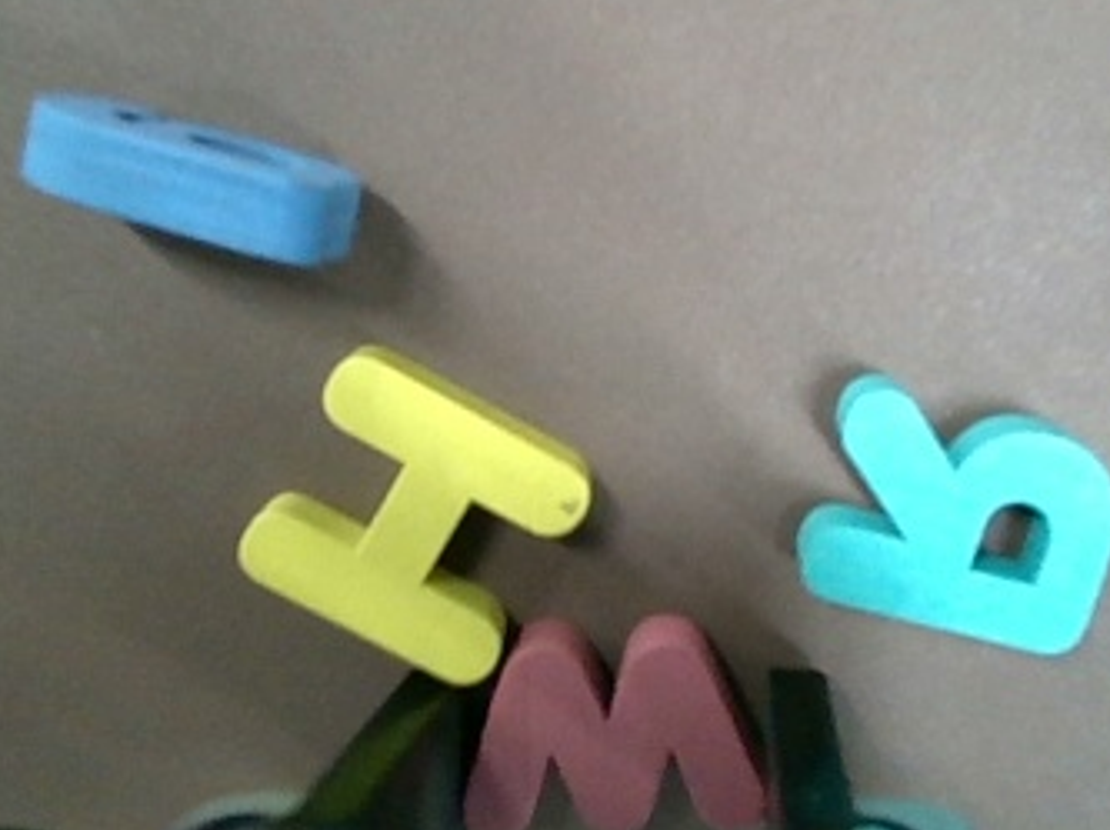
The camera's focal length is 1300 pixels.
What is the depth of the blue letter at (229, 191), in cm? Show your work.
Physical size ≈ 3.2 cm
Edges: (26, 136), (357, 226)
Size in the image = √((357 - 26)² + (226 - 136)²) = 343 px
Depth = focal length · physical size / size in the image = 1300 · 3.2 / 343 = 12.1 cm
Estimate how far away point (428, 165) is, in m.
0.142
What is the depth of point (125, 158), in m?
0.119
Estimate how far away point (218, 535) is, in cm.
14.8
